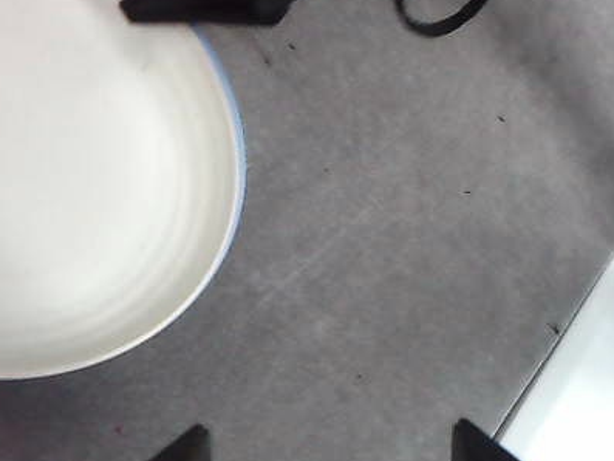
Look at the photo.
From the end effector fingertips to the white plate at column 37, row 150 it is 8.9 in.
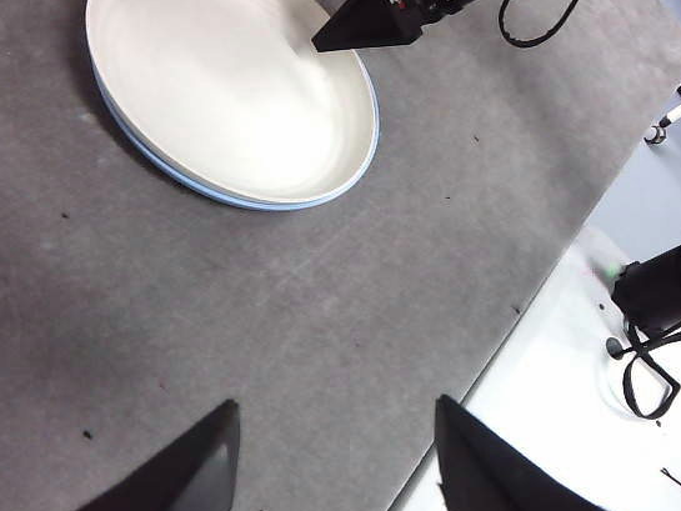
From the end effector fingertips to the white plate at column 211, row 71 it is 13.3 in.
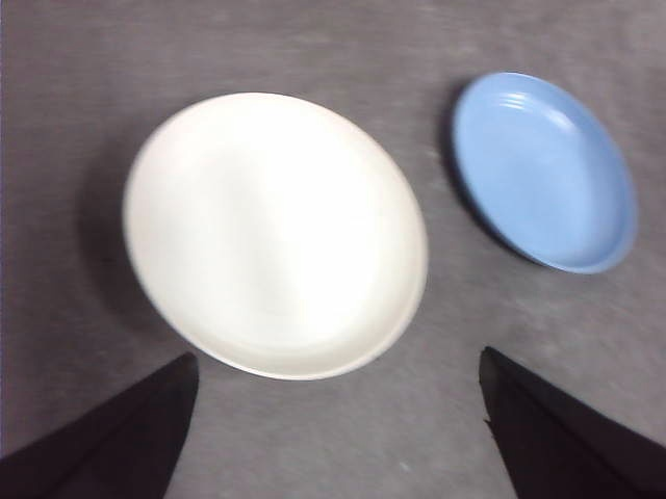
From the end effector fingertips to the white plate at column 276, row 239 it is 8.6 in.
